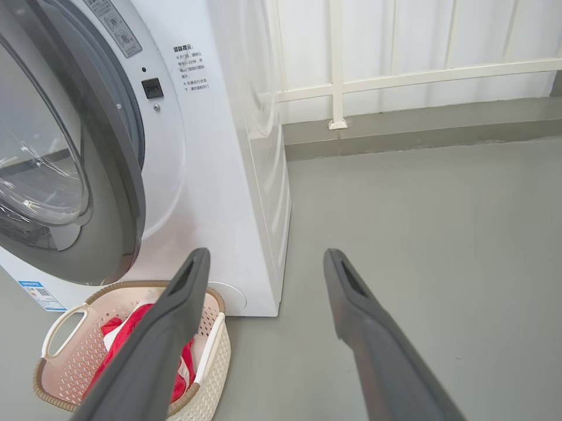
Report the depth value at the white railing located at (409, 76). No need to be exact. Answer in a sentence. The white railing located at (409, 76) has a depth from the camera of 1189 mm.
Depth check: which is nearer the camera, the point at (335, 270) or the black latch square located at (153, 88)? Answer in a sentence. In the depth comparison of the point at (335, 270) and the black latch square located at (153, 88), the closer one is the point at (335, 270).
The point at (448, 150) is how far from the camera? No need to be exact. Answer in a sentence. The z-distance from the camera to the point at (448, 150) is 1141 mm.
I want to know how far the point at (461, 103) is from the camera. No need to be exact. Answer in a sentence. The z-distance from the camera to the point at (461, 103) is 1330 mm.
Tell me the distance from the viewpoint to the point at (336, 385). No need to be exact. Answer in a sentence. The image puts the point at (336, 385) at a depth of 473 mm.
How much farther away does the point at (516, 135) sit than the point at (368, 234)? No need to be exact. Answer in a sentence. Measured from the camera, the point at (516, 135) sits behind the point at (368, 234) by 324 mm.
